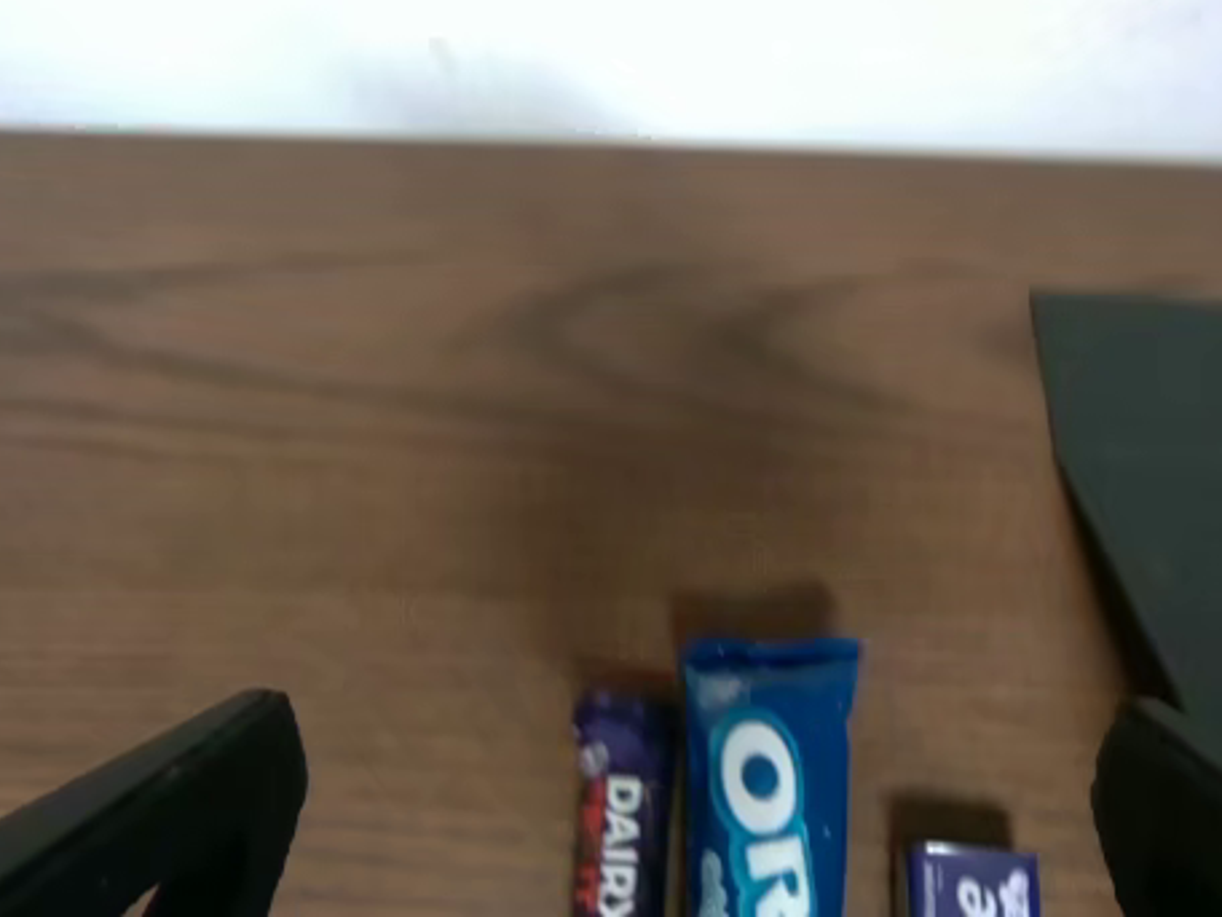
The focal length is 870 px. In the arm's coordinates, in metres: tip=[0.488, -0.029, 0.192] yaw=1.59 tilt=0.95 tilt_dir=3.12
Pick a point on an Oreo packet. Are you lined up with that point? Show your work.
Oreo packet: pixel (767, 687)
Spot straight below the gripper: (652, 840)
Error right in the image: about 0.033 m
Error up in the image: about 0.040 m
Image right, in the arm's axes = (cos(yaw), sin(yaw)) = (cos(1.59), sin(1.59)) = (-0.019, 1.000)
Image up, in the arm's axes = (-sin(yaw), cos(yaw)) = (-1.000, -0.019)
Move = error right * image right + error up * image up = 0.033 * (-0.019, 1.000) + 0.040 * (-1.000, -0.019) = (-0.041, 0.032) m
Goal = tip + move = (0.488, -0.029) + (-0.041, 0.032) = (0.447, 0.003) m
Distance to move = sqrt((-0.041)^2 + 0.032^2) = 0.052 m
Lined up (within 0.02 m)? 0.052 >= 0.02, so no
